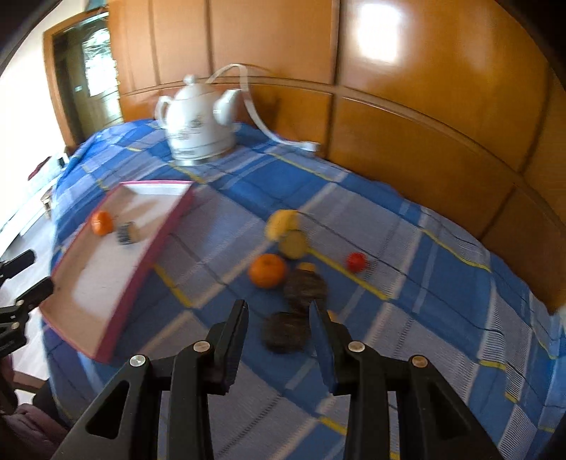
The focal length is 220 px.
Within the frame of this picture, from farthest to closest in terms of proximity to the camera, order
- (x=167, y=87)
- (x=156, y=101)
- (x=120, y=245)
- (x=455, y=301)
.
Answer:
(x=156, y=101) > (x=167, y=87) > (x=120, y=245) > (x=455, y=301)

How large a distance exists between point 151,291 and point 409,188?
1.541 feet

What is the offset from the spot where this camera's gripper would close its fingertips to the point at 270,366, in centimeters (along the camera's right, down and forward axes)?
(-0.9, 8.0, 6.2)

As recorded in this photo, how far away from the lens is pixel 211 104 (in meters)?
0.347

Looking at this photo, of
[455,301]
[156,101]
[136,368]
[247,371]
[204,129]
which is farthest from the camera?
[156,101]

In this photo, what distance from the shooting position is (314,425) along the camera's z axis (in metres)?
0.151

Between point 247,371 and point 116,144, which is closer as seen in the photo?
point 247,371

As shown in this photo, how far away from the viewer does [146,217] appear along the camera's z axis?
0.315 meters

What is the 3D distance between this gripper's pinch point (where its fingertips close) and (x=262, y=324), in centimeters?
10.2

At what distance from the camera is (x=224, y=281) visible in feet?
0.820

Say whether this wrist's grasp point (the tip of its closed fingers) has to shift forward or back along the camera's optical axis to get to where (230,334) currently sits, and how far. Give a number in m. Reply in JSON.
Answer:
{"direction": "back", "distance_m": 0.045}

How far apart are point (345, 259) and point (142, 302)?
263 millimetres

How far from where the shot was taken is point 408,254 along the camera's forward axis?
0.907 ft

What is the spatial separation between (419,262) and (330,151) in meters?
0.301

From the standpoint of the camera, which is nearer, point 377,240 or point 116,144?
point 377,240

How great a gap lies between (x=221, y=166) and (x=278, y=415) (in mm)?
425

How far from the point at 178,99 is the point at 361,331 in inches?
20.17

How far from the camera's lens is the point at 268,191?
35.4cm

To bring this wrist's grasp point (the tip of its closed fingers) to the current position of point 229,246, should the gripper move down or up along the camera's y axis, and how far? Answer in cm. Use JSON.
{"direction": "up", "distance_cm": 3.8}

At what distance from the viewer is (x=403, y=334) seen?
207 millimetres

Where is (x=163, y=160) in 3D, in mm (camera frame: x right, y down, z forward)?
(-276, -209, 445)

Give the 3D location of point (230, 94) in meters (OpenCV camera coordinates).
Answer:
(-0.092, -0.292, 0.335)

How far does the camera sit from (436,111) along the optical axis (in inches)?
9.24

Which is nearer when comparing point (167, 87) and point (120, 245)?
point (120, 245)

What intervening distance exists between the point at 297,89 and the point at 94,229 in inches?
18.73

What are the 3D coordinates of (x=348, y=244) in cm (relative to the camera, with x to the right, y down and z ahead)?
(9.6, -0.4, 28.8)

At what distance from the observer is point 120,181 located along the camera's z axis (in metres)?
0.389
